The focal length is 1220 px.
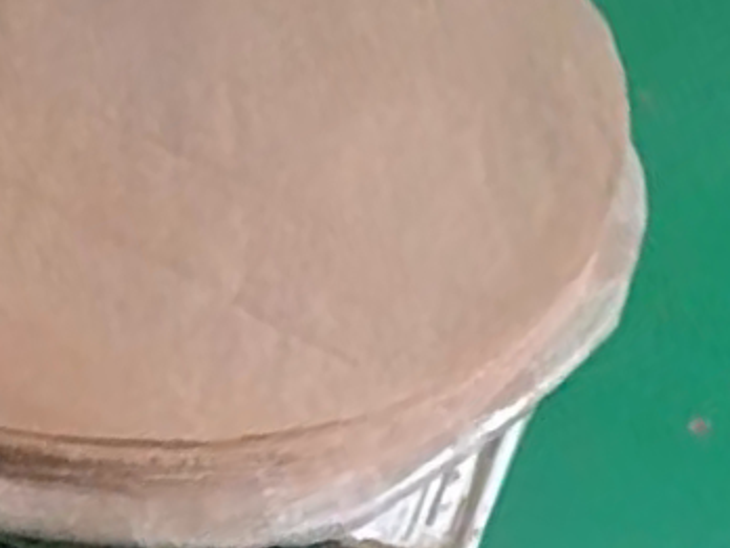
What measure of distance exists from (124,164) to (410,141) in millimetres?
165

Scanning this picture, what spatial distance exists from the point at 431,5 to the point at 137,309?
306mm

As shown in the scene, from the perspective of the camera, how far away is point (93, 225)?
0.629m

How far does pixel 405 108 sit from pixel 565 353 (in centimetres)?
17.2

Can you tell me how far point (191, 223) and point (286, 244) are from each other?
0.051 metres

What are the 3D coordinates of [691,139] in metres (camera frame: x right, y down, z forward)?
(0.304, -0.127, 1.231)

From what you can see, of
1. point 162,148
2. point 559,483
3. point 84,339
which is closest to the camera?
point 84,339

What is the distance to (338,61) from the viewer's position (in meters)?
0.747

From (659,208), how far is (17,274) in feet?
2.345

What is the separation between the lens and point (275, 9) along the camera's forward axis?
0.765 metres

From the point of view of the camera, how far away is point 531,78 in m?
0.745

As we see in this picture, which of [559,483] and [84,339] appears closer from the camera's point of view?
[84,339]

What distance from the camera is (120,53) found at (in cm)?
71.4

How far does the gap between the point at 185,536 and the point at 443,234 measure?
0.211 m

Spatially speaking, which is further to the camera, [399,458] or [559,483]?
[559,483]

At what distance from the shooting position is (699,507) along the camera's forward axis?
3.160 feet

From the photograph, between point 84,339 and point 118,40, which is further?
point 118,40

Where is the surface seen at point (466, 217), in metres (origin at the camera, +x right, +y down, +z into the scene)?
(0.052, -0.030, 0.673)

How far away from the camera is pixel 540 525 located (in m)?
0.920

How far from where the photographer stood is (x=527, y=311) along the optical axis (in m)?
0.634

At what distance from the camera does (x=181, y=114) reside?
68.8 cm

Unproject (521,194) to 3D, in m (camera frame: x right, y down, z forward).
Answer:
(0.082, -0.043, 0.686)

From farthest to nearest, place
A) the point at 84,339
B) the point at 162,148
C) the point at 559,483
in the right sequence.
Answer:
the point at 559,483 → the point at 162,148 → the point at 84,339
